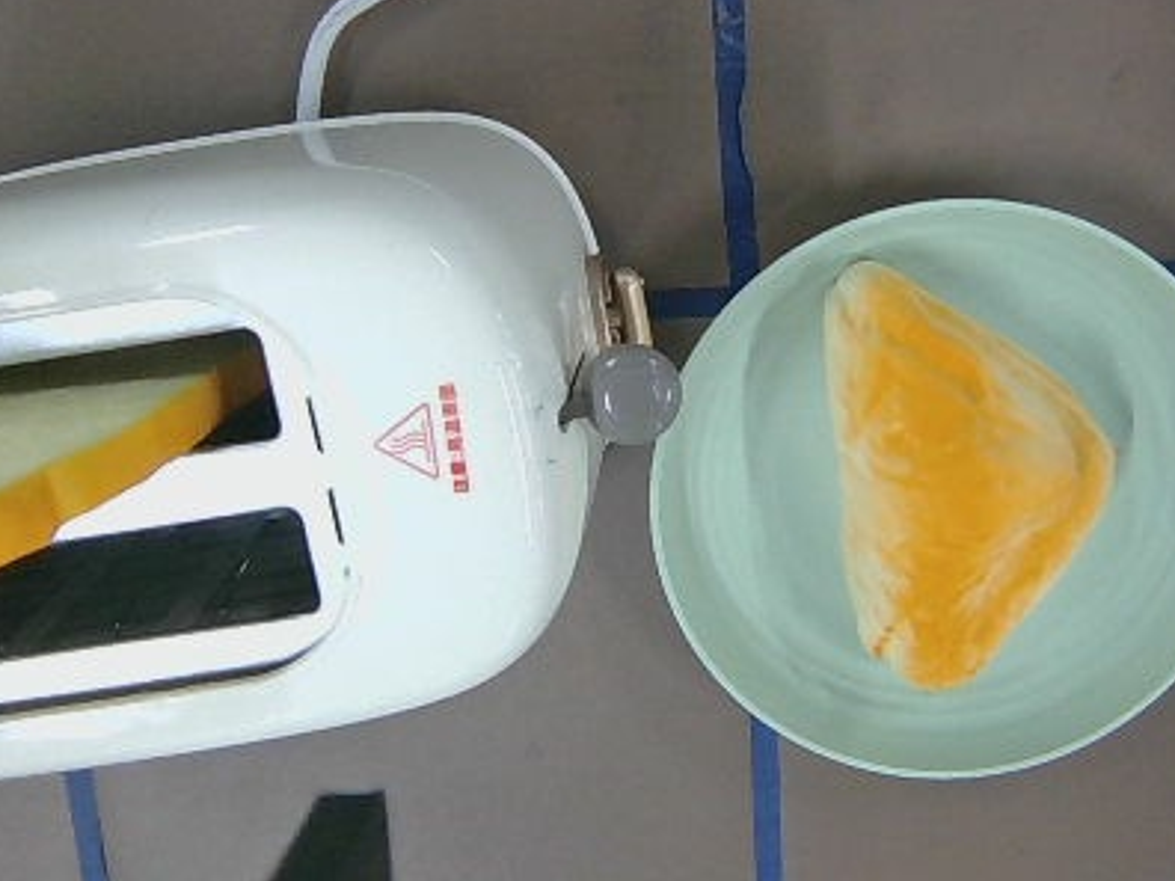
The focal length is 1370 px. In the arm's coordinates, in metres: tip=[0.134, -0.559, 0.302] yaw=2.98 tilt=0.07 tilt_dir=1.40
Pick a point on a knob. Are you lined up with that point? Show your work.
Knob: at (624, 390)
Where the gripper would land: (737, 354)
Offset right in the picture: about -0.029 m
Offset up in the picture: about 0.015 m (as if seen from straight overhead; perspective puts the point's pixel below the landing spot)
Picture right, in the arm's axes = (cos(yaw), sin(yaw)) = (cos(2.98), sin(2.98)) = (-0.987, 0.161)
Picture up, in the arm's axes = (-sin(yaw), cos(yaw)) = (-0.161, -0.987)
Move = offset right * picture right + offset up * picture up = -0.029 * (-0.987, 0.161) + 0.015 * (-0.161, -0.987) = (0.026, -0.019) m
Target = tip + move = (0.134, -0.559) + (0.026, -0.019) = (0.160, -0.578) m
Distance to move = sqrt(0.026^2 + (-0.019)^2) = 0.032 m
Lined up (within 0.02 m)? 0.032 >= 0.02, so no
